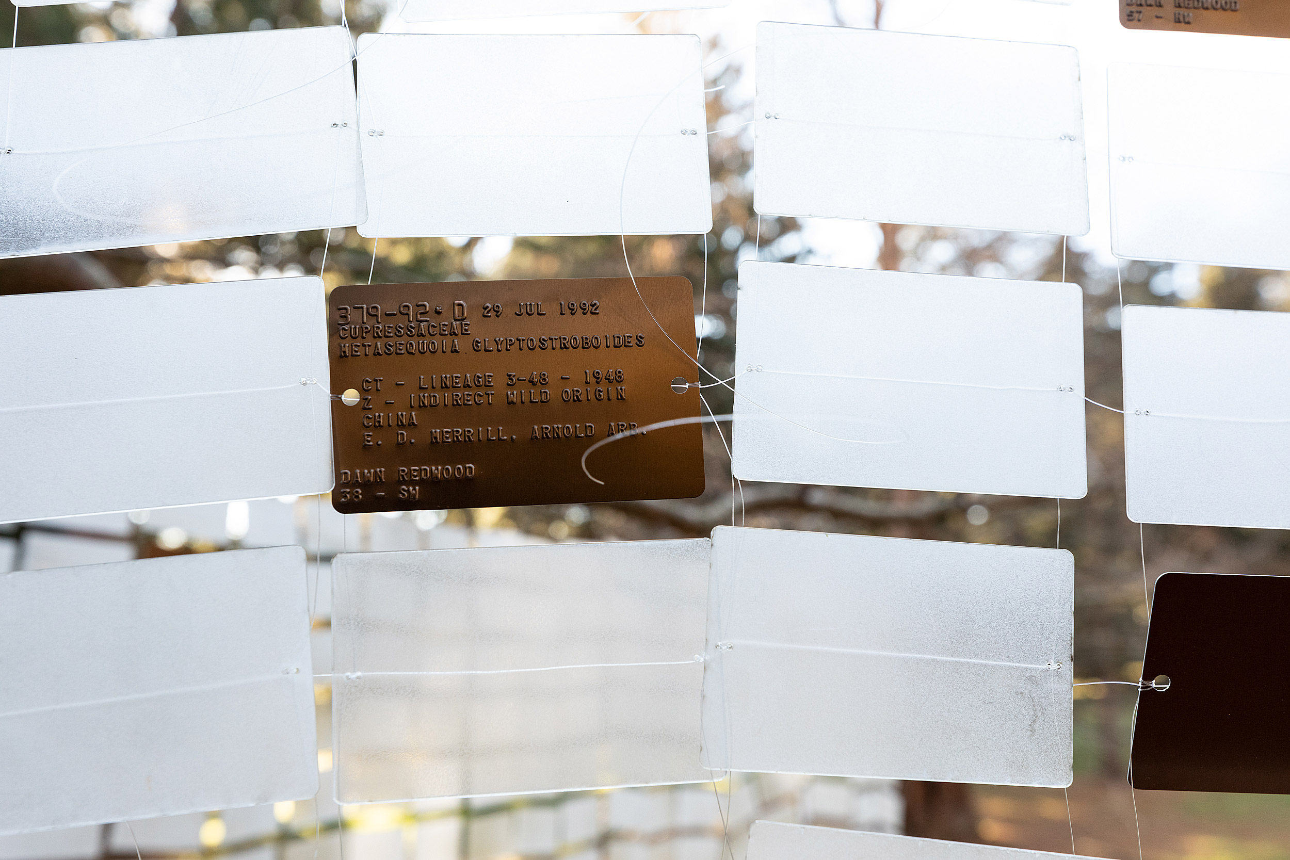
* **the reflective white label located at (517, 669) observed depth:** 18 cm
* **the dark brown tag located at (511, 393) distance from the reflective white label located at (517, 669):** 6 cm
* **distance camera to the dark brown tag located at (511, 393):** 19 cm
